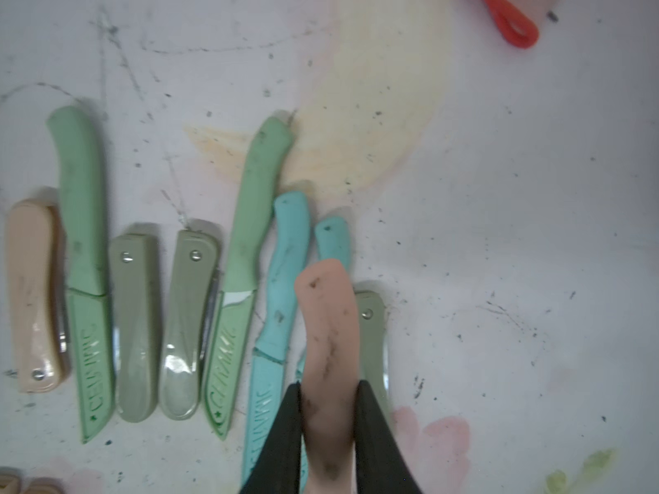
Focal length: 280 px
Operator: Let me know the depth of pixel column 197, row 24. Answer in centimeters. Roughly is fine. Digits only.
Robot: 14
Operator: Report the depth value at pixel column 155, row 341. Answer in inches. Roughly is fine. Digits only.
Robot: 6
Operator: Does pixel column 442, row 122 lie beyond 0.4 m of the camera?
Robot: no
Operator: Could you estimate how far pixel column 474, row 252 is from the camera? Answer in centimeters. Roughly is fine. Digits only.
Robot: 16
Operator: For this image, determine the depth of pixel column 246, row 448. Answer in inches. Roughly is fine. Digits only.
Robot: 7
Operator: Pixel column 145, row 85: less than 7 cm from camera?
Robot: no
